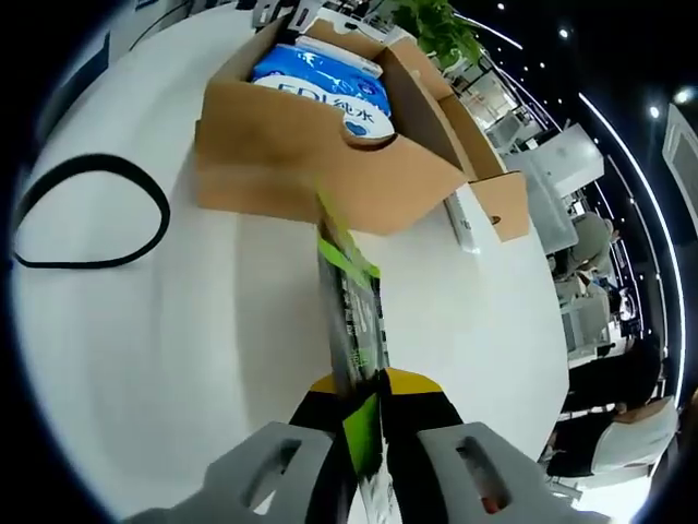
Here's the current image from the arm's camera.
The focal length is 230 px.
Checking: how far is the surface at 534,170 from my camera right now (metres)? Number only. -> 0.685
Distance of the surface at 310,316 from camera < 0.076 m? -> No
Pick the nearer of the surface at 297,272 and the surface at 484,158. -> surface at 297,272
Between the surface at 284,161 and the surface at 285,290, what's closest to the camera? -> surface at 284,161
